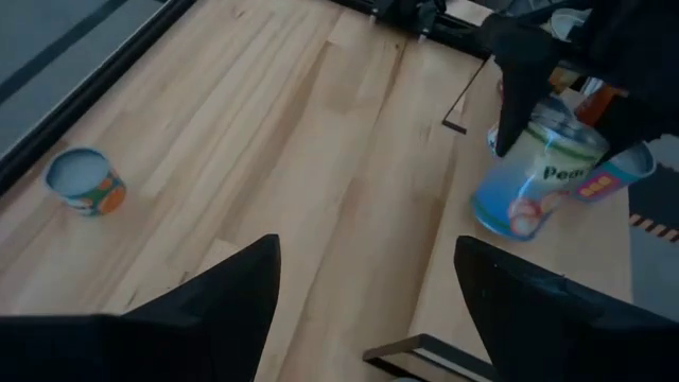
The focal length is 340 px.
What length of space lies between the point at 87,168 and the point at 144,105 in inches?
6.11

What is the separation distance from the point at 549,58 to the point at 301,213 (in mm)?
337

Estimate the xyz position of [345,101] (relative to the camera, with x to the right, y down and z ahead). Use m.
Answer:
(0.006, -0.158, 0.587)

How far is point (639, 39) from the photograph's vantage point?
0.693ft

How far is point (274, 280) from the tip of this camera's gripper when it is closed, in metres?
0.032

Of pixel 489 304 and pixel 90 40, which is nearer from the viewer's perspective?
pixel 489 304

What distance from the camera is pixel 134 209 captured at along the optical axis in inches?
17.17

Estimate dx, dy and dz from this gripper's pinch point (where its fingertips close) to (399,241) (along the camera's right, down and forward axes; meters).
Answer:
(0.071, 0.047, 0.375)

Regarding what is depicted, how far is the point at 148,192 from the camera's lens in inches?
17.70

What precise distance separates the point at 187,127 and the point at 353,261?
0.312 metres

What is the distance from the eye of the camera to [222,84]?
1.821ft

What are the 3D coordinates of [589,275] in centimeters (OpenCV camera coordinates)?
(24.9, 8.2, 34.2)

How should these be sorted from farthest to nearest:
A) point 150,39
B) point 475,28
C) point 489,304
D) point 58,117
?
point 475,28 → point 150,39 → point 58,117 → point 489,304

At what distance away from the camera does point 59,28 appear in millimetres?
1746

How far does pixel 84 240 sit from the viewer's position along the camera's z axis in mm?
409

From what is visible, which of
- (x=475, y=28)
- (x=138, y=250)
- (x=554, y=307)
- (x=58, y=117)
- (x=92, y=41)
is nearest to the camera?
(x=554, y=307)

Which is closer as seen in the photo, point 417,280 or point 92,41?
point 417,280

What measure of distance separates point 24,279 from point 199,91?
0.330 m

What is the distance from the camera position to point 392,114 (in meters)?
0.592

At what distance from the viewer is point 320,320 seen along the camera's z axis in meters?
0.417

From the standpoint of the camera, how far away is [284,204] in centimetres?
47.8

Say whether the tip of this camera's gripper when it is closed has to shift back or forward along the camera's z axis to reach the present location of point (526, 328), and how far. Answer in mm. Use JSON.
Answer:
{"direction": "back", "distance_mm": 36}

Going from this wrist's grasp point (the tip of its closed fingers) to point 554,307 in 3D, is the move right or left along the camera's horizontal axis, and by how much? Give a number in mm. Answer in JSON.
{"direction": "right", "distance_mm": 30}

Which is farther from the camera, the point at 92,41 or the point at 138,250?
the point at 92,41

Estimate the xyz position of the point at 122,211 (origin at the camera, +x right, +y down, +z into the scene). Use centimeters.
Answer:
(-27.8, 2.2, 43.2)

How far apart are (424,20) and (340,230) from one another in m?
0.484

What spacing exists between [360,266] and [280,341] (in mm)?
135
